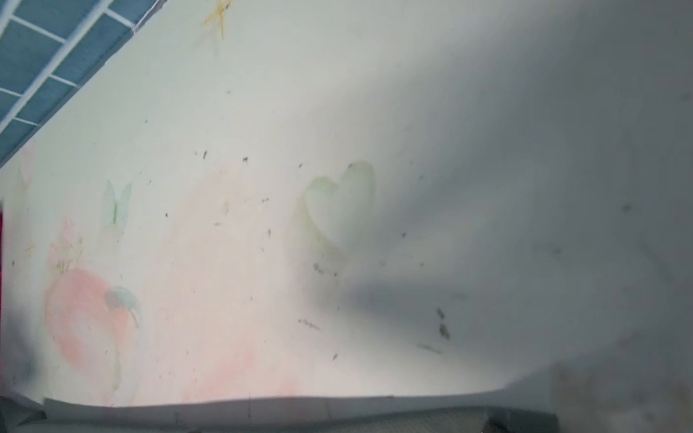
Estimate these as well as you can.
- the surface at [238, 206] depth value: 167 millimetres
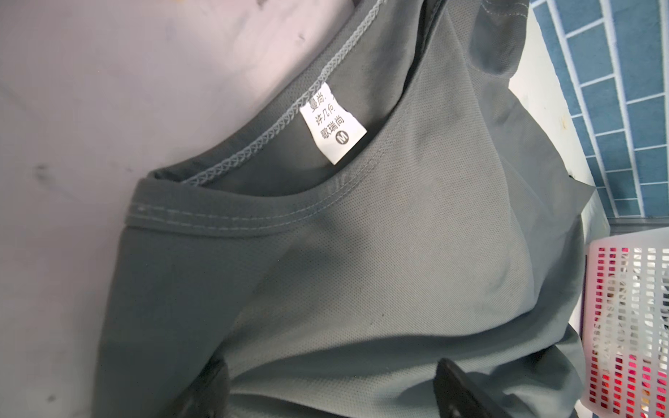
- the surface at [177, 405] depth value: 65 millimetres
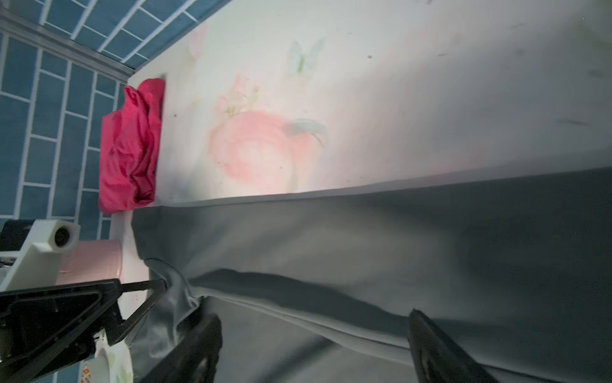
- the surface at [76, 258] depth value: 377 millimetres
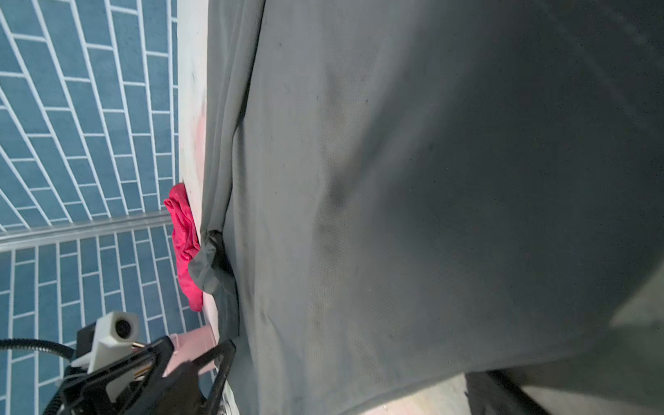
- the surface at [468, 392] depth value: 91 millimetres
